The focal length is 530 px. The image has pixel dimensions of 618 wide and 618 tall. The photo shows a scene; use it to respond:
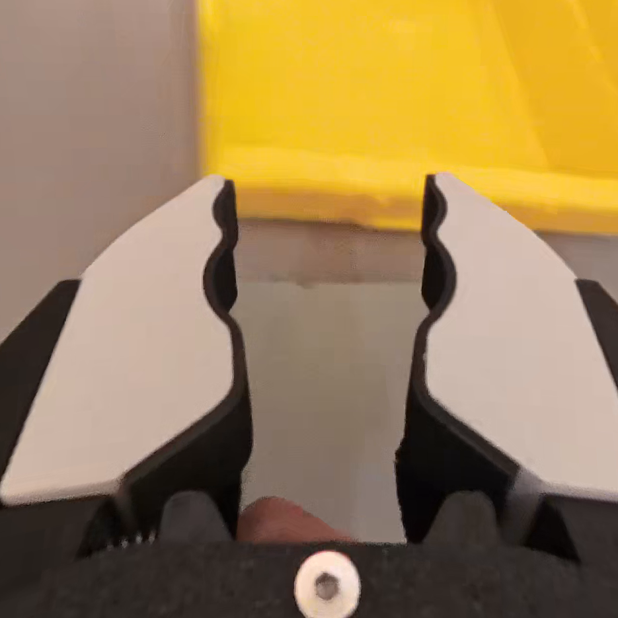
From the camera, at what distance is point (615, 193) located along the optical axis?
217mm

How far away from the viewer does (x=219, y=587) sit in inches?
2.16

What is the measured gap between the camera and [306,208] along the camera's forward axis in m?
0.20

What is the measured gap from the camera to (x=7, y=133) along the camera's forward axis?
0.21m

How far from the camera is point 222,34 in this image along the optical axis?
9.89 inches

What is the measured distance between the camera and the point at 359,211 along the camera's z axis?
200mm

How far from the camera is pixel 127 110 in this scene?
22.7cm

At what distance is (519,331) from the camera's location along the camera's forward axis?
0.268ft

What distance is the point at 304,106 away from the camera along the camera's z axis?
0.824 ft
